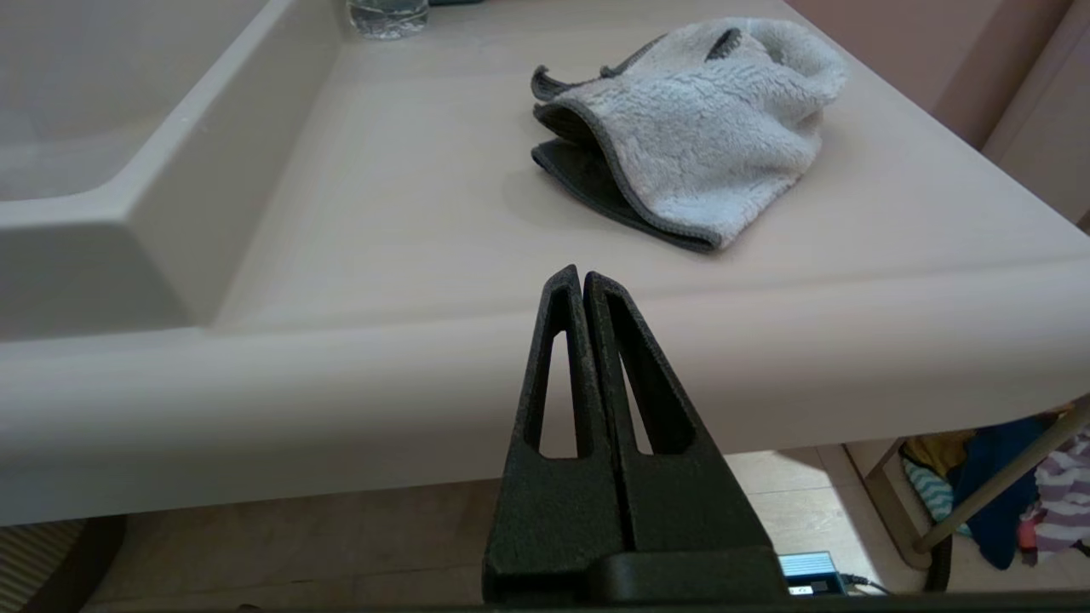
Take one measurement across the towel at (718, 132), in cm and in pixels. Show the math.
Actual size ≈ 13.5 cm
Edges: (556, 178), (833, 101)
Apparent size = √((833 - 556)² + (178 - 101)²) = 288 px
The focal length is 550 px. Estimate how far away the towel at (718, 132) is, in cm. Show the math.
Distance from the camera = focal length × actual size / apparent size = 550 × 13.5 / 288 = 25.8 cm
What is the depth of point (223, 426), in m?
0.203
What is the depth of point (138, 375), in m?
0.203
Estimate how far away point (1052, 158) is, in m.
0.650
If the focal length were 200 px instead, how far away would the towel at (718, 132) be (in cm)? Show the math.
Distance from the camera = focal length × actual size / apparent size = 200 × 13.5 / 288 = 9.4 cm
